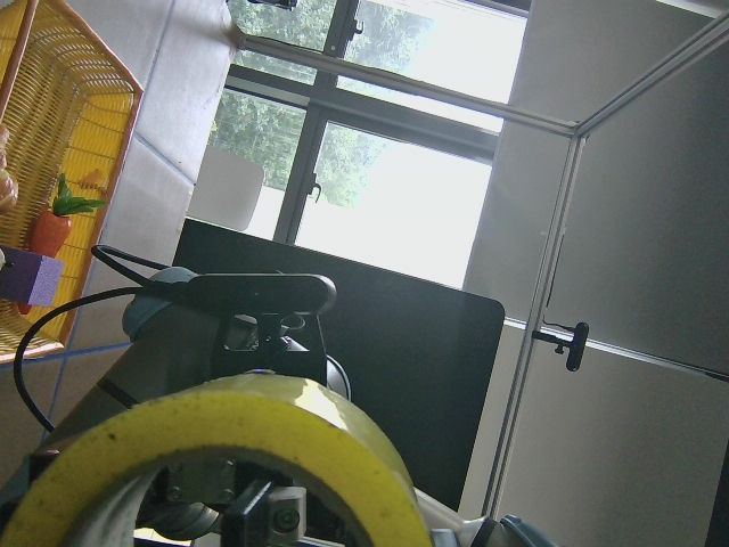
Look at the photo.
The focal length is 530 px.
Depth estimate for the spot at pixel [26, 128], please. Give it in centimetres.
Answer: Approximately 63.9 cm.
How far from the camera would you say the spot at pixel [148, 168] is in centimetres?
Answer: Approximately 104.2 cm.
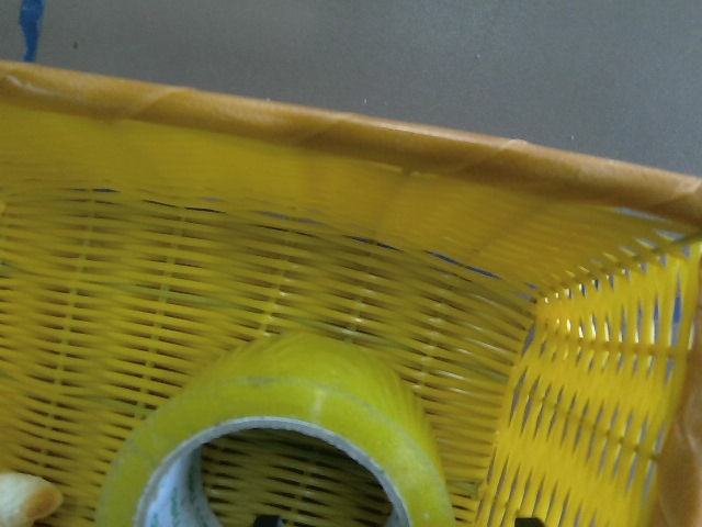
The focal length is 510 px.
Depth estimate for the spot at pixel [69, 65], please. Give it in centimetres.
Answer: Approximately 20.5 cm.
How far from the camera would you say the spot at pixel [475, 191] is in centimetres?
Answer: Approximately 14.0 cm.
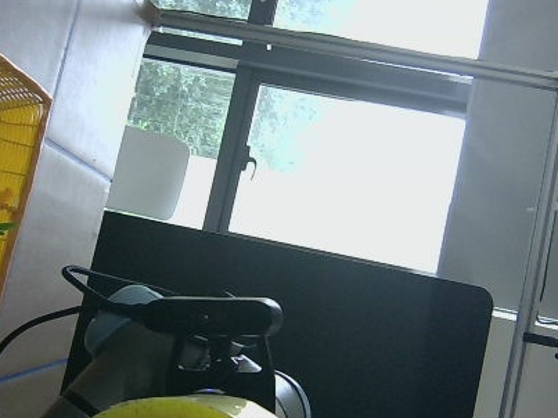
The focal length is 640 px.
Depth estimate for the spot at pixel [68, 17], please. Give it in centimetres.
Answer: Approximately 108.4 cm.
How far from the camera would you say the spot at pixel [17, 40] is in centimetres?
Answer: Approximately 90.9 cm.
